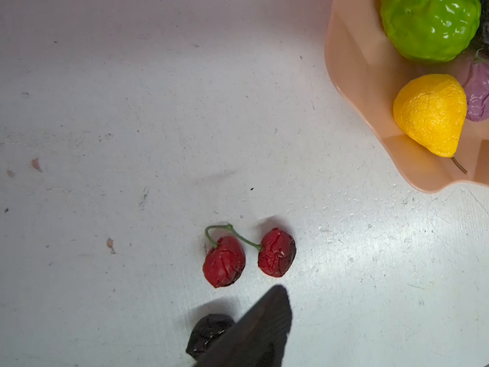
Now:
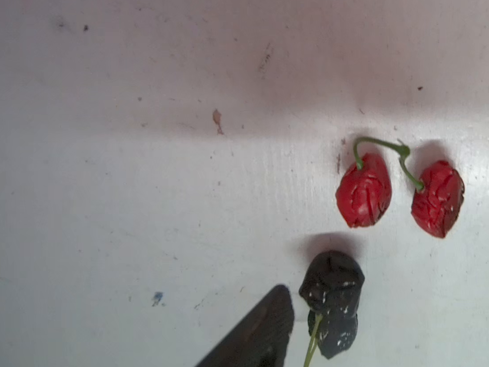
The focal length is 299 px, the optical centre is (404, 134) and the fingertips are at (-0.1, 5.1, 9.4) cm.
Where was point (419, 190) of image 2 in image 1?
[260, 250]
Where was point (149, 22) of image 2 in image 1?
[57, 195]
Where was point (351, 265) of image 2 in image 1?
[225, 319]
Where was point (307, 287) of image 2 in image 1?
[192, 345]
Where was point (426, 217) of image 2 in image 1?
[265, 265]
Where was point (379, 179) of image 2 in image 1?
[230, 250]
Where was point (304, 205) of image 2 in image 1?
[184, 287]
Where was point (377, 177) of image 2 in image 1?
[229, 249]
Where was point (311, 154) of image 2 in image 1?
[184, 249]
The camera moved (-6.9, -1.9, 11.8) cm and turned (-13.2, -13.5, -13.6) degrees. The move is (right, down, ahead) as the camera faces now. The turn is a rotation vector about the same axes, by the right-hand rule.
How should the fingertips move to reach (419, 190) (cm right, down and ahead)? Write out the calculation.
In image 1: (260, 250)
Lens distortion: small
With the camera's turn undone = (260, 250) rotated by (13.2, 13.5, 13.6) degrees = (331, 146)
Parallax in x = 331 - 419 = -88 px
Pixels from centre = 331 - 404 = -73 px
Depth = (focal length * move right - pixels from centre * move ahead) / parallax = (299 * (-6.9) - (-73) * 11.8) / (-88) = (-2063.1 - (-861.4)) / (-88) = -1201.7 / (-88) = 13.7 cm
Right of the camera = (x - centre x) * depth / focal length = (419 - 404) * 13.7 / 299 = 0.7 cm
Down from the camera = (y - centre y) * depth / focal length = (190 - 134) * 13.7 / 299 = 2.6 cm
Offset = (right, down, depth) - fingertips = (0.7, 2.6, 13.7) - (-0.1, 5.1, 9.4) = (0.8, -2.5, 4.3) cm
If I closed now, would that point be between the fingertips? no
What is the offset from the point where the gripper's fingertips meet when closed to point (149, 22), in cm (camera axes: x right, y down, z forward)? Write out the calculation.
In image 1: (57, 195)
Lens distortion: small
With the camera's turn undone = (57, 195) rotated by (13.2, 13.5, 13.6) degrees = (190, 61)
Parallax in x = 190 - 149 = 41 px
Pixels from centre = 190 - 404 = -214 px
Depth = (focal length * move right - pixels from centre * move ahead) / parallax = (299 * (-6.9) - (-214) * 11.8) / 41 = (-2063.1 - (-2525.2)) / 41 = 462.1 / 41 = 11.3 cm
Right of the camera ≈ -9.6 cm
Down from the camera ≈ -4.0 cm
Offset = (right, down, depth) - fingertips = (-9.6, -4.0, 11.3) - (-0.1, 5.1, 9.4) = (-9.5, -9.1, 1.9) cm
If I closed now, would that point be between the fingertips? no
